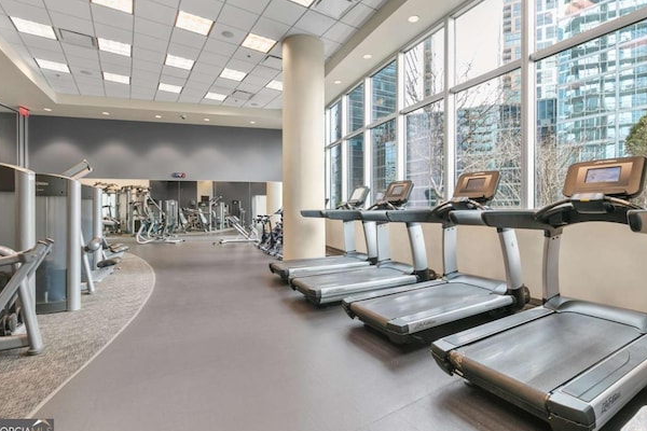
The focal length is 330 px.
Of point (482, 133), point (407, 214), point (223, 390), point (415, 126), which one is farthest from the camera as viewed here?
point (415, 126)

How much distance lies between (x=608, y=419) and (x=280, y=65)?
7.34 m

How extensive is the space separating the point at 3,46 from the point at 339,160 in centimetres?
674

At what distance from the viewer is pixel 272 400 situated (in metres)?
1.79

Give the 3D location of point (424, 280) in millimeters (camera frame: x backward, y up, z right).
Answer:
(-3877, -758, 1177)

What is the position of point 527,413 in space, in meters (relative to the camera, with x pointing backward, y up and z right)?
(-1.66, -0.99, 1.02)

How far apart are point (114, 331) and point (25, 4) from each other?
17.6 ft

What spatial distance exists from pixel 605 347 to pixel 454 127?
3437 millimetres

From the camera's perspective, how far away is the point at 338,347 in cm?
247

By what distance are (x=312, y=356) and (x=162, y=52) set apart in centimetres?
670

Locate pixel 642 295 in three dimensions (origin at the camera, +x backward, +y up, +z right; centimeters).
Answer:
(-260, -63, 252)

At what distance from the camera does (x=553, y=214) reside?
2.28 meters

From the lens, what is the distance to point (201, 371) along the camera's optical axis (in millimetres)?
2131

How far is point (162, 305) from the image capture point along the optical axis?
3578 mm

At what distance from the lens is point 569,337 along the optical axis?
81.2 inches

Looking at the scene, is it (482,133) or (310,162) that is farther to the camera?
(310,162)

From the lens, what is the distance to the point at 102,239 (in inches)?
185

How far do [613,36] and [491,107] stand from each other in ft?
4.44

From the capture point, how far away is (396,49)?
19.2 ft

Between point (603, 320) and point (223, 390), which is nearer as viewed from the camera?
point (223, 390)

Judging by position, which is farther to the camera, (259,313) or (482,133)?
(482,133)

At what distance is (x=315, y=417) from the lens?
1.65 metres

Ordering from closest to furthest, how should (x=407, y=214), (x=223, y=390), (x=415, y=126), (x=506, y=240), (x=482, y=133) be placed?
(x=223, y=390)
(x=506, y=240)
(x=407, y=214)
(x=482, y=133)
(x=415, y=126)
